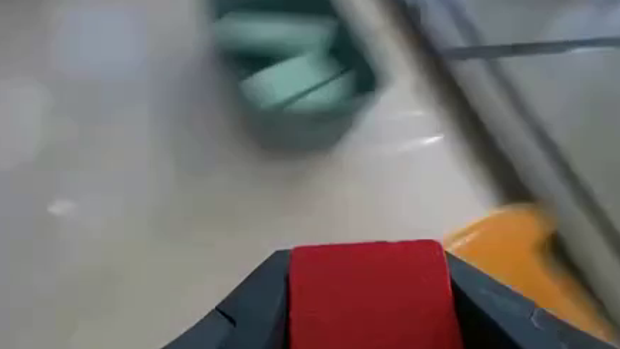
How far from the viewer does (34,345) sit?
232 mm

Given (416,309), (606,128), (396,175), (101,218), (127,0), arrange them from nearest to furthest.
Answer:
(416,309), (101,218), (396,175), (127,0), (606,128)

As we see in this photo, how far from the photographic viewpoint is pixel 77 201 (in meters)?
0.279

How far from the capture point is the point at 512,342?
0.064 m

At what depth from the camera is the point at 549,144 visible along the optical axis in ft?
5.402

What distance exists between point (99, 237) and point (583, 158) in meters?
1.777

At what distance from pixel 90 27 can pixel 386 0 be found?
0.267 meters

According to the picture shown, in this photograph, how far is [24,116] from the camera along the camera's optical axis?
30.4 centimetres

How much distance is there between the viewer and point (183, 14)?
1.267 ft

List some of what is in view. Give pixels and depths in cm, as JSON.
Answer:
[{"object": "small red block", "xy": [371, 321], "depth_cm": 7.8}]

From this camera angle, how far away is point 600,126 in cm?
176.6

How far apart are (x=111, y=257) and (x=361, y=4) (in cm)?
31.9

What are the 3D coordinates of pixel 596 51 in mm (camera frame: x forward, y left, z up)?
(2035, -1284, 548)

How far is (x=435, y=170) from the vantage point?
0.348 m

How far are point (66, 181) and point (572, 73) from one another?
2088mm

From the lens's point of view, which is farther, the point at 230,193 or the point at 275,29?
the point at 275,29

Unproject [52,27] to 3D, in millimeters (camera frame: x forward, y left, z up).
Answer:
(350, 189, 108)
